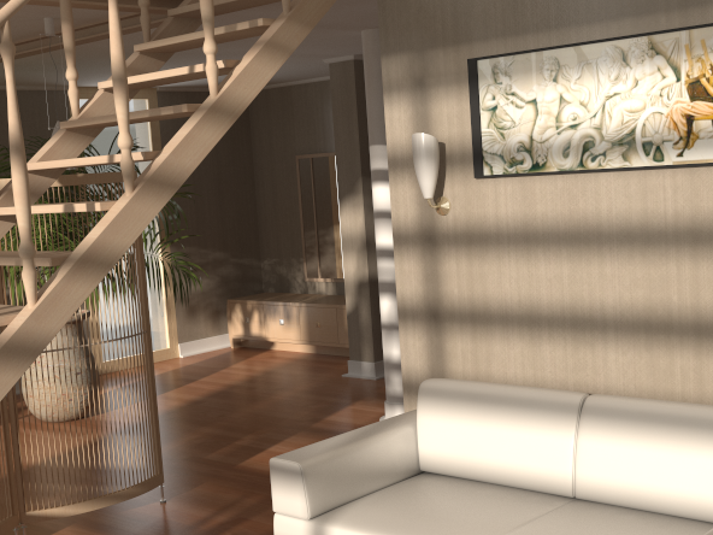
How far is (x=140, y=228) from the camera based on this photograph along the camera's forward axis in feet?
12.3

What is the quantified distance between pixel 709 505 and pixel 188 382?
5.60 metres

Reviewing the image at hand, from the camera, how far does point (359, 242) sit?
798cm

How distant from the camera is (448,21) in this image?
174 inches

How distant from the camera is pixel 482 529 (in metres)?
3.44

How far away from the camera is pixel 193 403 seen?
761 cm

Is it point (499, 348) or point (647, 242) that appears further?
point (499, 348)

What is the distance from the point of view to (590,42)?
3980 millimetres

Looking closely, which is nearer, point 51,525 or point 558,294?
point 558,294

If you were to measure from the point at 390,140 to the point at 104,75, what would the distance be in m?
3.98

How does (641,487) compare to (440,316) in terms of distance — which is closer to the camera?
(641,487)

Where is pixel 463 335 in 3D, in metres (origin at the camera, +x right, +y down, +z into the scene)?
(0.46, 0.29, 4.57)

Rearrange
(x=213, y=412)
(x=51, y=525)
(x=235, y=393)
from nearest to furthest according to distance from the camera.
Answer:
(x=51, y=525)
(x=213, y=412)
(x=235, y=393)

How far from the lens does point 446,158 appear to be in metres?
4.52

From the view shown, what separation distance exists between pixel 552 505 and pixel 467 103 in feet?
5.56

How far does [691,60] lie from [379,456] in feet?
5.96

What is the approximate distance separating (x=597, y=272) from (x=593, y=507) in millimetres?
950

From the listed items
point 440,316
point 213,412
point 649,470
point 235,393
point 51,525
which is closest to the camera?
point 649,470

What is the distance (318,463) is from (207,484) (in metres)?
1.94

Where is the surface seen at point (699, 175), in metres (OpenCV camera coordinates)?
(1.21, -0.33, 3.78)

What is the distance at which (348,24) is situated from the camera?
6.12 m

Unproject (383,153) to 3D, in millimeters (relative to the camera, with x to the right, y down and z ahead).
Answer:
(163, -685, 6431)

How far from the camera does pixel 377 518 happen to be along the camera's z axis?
364cm
